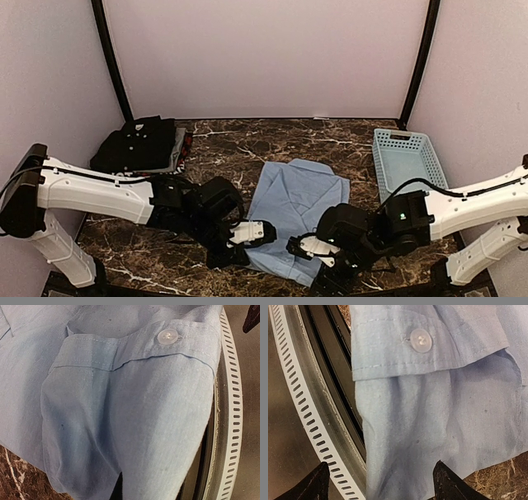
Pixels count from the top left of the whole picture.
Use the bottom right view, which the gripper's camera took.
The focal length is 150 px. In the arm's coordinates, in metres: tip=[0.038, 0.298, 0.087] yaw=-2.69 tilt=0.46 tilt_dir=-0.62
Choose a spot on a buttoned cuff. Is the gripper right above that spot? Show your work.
Buttoned cuff: pixel (421, 340)
Going straight down, the gripper lands at: (381, 470)
Gap right in the picture ≈ 0.024 m
Gap up in the picture ≈ 0.077 m
Picture right, in the arm's axes = (cos(yaw), sin(yaw)) = (cos(-2.69), sin(-2.69)) = (-0.900, -0.436)
Picture up, in the arm's axes = (-sin(yaw), cos(yaw)) = (0.436, -0.900)
Move = gap right × picture right + gap up × picture up = 0.024 × (-0.900, -0.436) + 0.077 × (0.436, -0.900) = (0.012, -0.080) m
Target = tip + move = (0.038, 0.298) + (0.012, -0.080) = (0.050, 0.218) m
Distance to move = √(0.012² + (-0.080)²) = 0.081 m
Lined up (within 0.02 m)? 0.081 ≥ 0.02, so no
